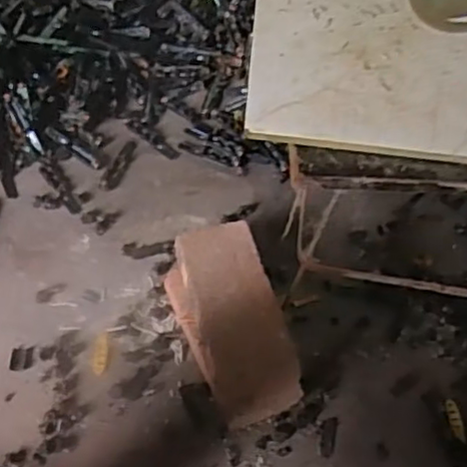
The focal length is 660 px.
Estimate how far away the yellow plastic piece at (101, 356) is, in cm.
88.3
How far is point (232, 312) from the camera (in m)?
0.814
